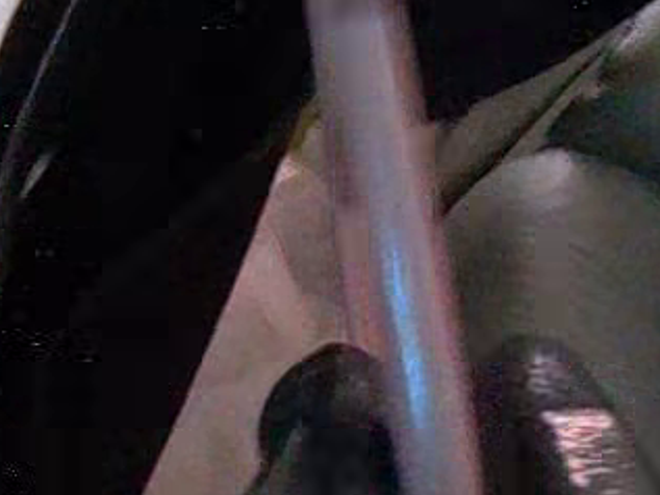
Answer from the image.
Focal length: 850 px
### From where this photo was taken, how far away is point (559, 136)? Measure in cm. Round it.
82 centimeters

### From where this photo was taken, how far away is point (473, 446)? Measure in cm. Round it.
7 centimeters

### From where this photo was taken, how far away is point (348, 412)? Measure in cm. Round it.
8 centimeters

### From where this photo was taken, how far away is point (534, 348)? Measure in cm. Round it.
8 centimeters

